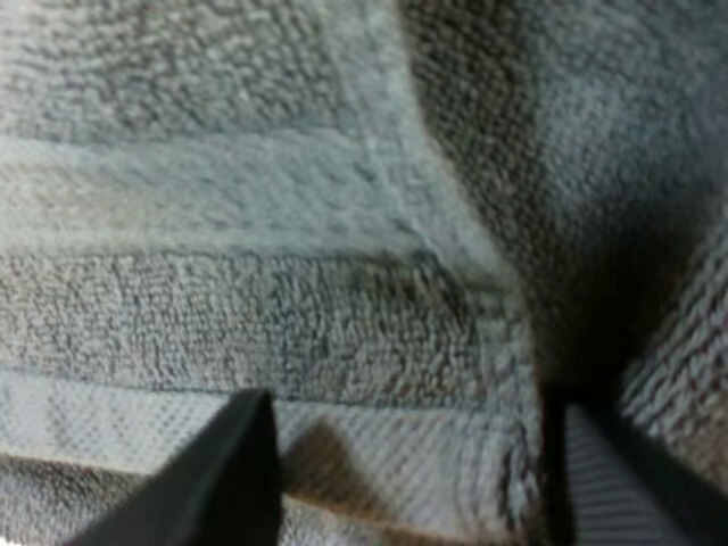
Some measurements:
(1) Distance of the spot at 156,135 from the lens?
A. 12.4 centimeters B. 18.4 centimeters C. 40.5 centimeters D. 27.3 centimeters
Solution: A
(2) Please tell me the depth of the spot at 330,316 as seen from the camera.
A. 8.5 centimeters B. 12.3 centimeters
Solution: B
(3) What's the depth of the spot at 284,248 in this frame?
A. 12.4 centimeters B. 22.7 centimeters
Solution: A
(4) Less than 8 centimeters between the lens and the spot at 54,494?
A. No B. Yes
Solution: A
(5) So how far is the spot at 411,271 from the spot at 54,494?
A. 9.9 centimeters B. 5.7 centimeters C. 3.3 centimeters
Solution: A
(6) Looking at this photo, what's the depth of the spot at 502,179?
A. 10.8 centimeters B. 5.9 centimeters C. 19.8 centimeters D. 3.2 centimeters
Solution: A
